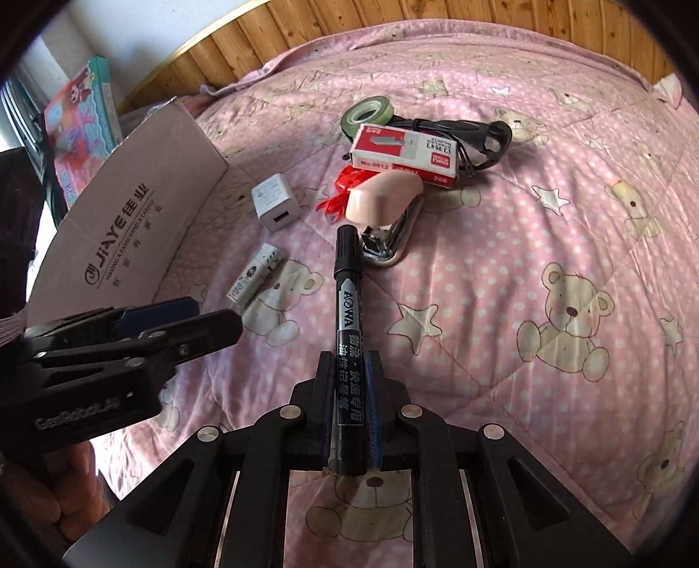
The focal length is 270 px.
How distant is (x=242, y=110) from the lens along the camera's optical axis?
383mm

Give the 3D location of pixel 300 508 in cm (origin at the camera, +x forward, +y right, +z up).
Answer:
(9.9, -2.3, -10.8)

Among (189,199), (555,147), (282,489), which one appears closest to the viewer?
(282,489)

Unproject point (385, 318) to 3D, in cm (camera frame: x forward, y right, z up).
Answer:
(13.8, 2.0, -1.5)

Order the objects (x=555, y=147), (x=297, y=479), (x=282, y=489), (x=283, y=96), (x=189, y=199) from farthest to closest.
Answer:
(x=283, y=96) > (x=189, y=199) > (x=555, y=147) > (x=297, y=479) > (x=282, y=489)

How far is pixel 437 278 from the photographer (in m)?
0.14

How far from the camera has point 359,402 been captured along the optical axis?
10.5 centimetres

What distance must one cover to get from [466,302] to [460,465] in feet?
0.27

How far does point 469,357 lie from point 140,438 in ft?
0.78

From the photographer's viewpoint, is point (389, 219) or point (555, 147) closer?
point (389, 219)

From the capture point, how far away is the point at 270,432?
0.07 m

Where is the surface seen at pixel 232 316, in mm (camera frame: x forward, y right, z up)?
(125, -57, -13)

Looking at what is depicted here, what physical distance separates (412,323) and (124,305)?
24.4cm

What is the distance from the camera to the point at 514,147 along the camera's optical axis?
16.4 cm

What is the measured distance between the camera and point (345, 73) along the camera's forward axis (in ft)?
1.10

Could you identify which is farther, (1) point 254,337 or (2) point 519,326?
(1) point 254,337

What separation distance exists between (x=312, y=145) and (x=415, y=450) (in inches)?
10.60

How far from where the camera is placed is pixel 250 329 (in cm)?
16.0

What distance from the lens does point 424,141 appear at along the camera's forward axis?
15.8 cm

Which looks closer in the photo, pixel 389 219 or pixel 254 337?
pixel 389 219

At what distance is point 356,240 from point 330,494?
138 millimetres

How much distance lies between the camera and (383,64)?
325mm

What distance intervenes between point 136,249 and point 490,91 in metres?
0.41
